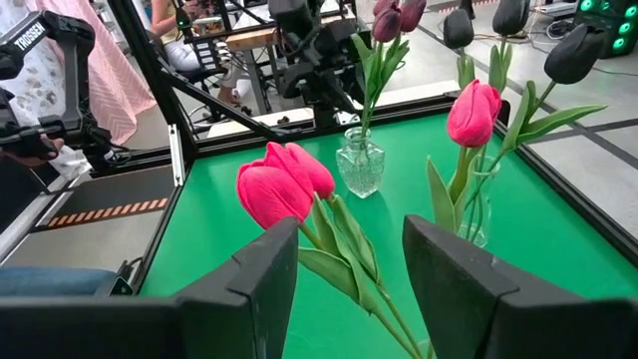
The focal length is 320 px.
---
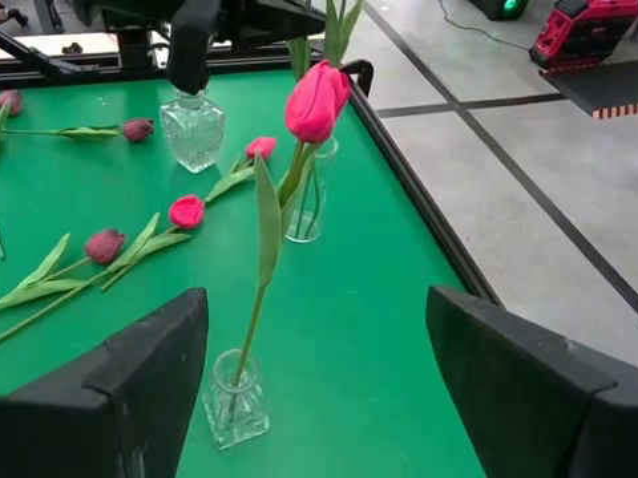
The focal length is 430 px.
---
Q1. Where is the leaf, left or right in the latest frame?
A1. Left.

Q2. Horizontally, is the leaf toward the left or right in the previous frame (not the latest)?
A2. Right.

